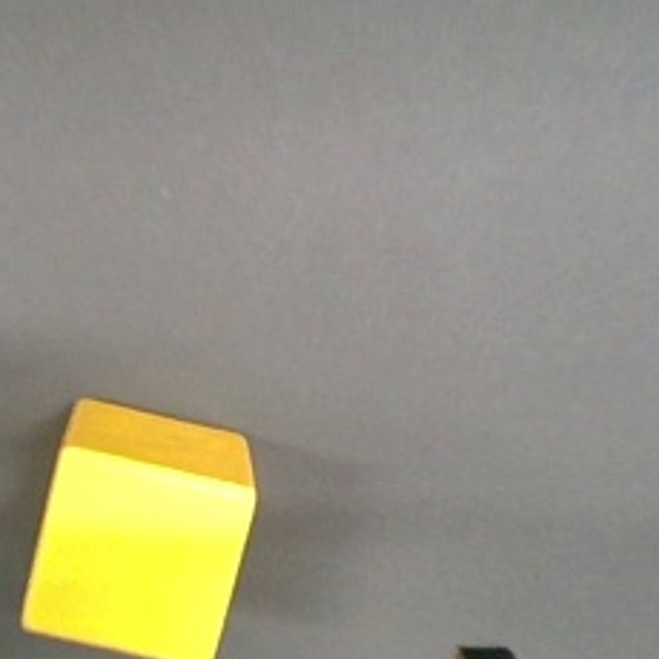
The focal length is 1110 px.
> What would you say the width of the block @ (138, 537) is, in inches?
2.0 in
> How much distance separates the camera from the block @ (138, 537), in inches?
10.7 in
